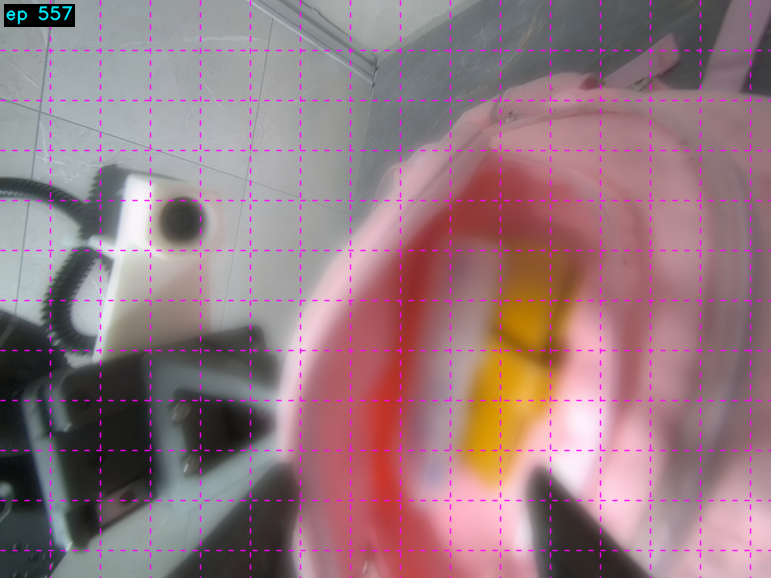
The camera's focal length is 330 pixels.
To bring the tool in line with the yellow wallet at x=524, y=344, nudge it right.
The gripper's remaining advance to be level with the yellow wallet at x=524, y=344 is five centimetres.
